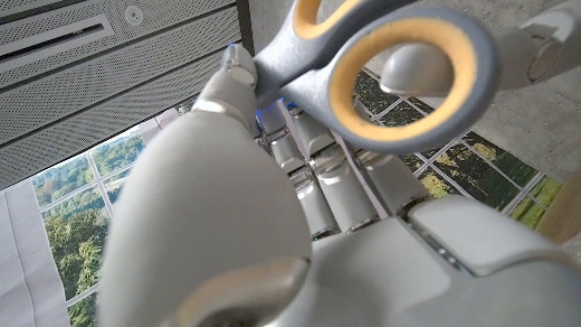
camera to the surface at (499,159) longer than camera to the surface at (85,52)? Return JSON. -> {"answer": false}
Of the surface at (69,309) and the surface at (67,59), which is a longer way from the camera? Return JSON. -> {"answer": "surface at (67,59)"}
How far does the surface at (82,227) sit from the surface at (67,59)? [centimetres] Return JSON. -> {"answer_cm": 93.2}
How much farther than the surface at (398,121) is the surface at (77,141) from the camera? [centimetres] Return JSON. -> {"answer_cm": 47.9}
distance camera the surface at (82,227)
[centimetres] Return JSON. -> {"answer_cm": 50.7}
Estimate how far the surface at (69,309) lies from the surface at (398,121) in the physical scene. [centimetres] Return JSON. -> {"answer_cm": 88.4}
